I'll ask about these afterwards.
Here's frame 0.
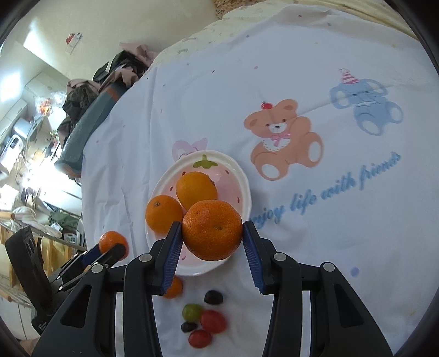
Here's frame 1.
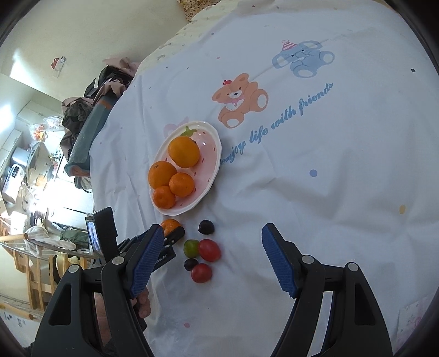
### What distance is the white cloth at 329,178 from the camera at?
16.9cm

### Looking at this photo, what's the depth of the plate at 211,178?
27.4cm

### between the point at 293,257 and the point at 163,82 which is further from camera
The point at 163,82

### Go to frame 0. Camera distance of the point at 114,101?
62.6cm

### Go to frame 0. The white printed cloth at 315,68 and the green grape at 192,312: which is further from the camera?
The white printed cloth

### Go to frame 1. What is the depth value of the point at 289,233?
18.5cm

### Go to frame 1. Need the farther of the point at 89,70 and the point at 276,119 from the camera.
The point at 89,70

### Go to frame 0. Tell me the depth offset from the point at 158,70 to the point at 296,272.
-47.4cm

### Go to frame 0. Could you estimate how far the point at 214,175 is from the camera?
26.7cm

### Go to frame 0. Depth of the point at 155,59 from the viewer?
64.9cm

